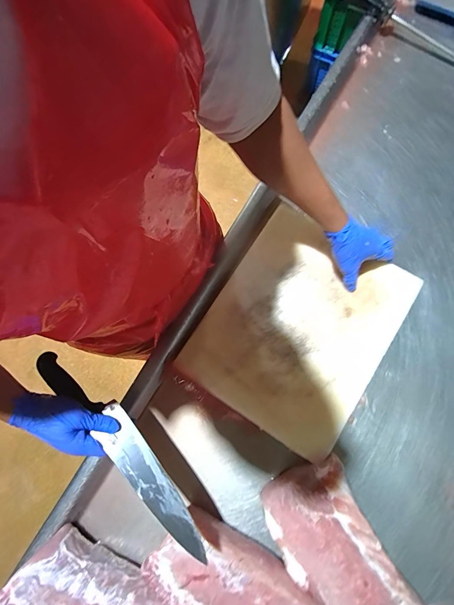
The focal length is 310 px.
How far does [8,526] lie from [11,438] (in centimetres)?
35.0

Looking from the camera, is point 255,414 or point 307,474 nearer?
point 307,474

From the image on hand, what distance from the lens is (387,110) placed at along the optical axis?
68.0cm

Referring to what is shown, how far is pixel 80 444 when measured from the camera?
41.8 centimetres

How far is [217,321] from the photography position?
570 mm

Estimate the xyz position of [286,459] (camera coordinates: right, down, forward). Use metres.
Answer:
(0.101, 0.265, 0.517)

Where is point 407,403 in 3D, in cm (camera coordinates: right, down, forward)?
(31.9, 17.8, 54.3)

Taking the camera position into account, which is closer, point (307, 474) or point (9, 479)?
point (307, 474)

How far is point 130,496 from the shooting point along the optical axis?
55.4 centimetres

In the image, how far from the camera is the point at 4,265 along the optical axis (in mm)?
172

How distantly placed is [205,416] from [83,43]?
52.3cm

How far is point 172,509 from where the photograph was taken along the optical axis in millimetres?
417

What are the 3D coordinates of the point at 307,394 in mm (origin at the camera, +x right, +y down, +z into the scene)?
(138, 159, 530)

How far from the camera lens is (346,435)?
538mm

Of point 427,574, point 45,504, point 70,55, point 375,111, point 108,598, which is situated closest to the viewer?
point 70,55

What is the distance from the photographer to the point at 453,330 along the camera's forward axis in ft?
1.870

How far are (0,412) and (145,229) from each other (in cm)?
32.9

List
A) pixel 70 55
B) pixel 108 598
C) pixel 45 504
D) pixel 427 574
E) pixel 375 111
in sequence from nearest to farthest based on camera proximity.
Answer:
pixel 70 55 → pixel 108 598 → pixel 427 574 → pixel 375 111 → pixel 45 504

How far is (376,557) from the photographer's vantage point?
447 millimetres

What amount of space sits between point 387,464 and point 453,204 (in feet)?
1.688

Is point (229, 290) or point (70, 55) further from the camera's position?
point (229, 290)

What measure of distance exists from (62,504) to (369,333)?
1.958ft

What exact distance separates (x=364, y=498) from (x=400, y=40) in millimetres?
982
